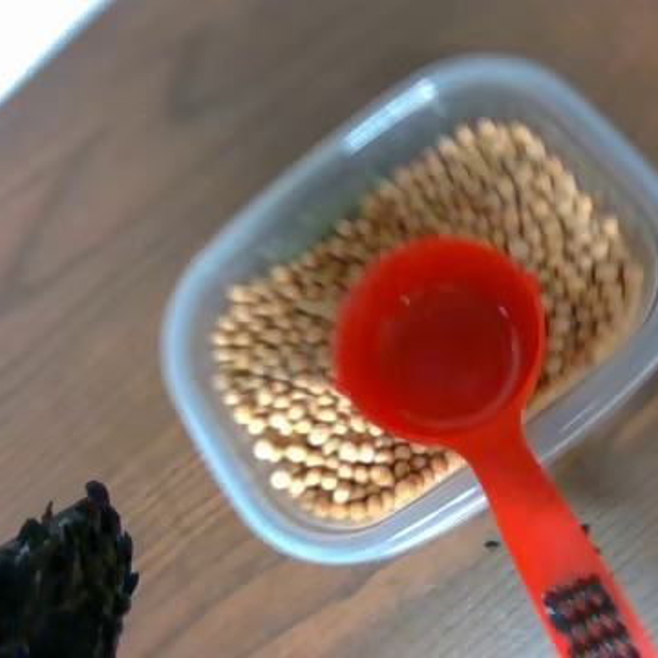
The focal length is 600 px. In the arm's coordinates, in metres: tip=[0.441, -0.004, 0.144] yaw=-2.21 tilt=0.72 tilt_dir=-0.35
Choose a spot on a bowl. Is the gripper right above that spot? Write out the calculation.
Bowl: at (472, 88)
Going straight down, the gripper lands at: (469, 516)
Gap right in the image: about 0.005 m
Gap up in the image: about 0.133 m
Image right, in the arm's axes = (cos(yaw), sin(yaw)) = (cos(-2.21), sin(-2.21)) = (-0.597, -0.803)
Image up, in the arm's axes = (-sin(yaw), cos(yaw)) = (0.803, -0.597)
Move = gap right * image right + gap up * image up = 0.005 * (-0.597, -0.803) + 0.133 * (0.803, -0.597) = (0.104, -0.083) m
Target = tip + move = (0.441, -0.004) + (0.104, -0.083) = (0.545, -0.087) m
Length of the move = sqrt(0.104^2 + (-0.083)^2) = 0.133 m
Lined up (within 0.02 m)? 0.133 >= 0.02, so no
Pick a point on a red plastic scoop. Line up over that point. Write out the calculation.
Red plastic scoop: at (439, 326)
Going straight down, the gripper lands at: (469, 516)
Gap right in the image: about -0.010 m
Gap up in the image: about 0.057 m
Image right, in the arm's axes = (cos(yaw), sin(yaw)) = (cos(-2.21), sin(-2.21)) = (-0.597, -0.803)
Image up, in the arm's axes = (-sin(yaw), cos(yaw)) = (0.803, -0.597)
Move = gap right * image right + gap up * image up = -0.010 * (-0.597, -0.803) + 0.057 * (0.803, -0.597) = (0.052, -0.026) m
Target = tip + move = (0.441, -0.004) + (0.052, -0.026) = (0.493, -0.030) m
Length of the move = sqrt(0.052^2 + (-0.026)^2) = 0.058 m
Lined up before the move (within 0.02 m)? 0.058 >= 0.02, so no
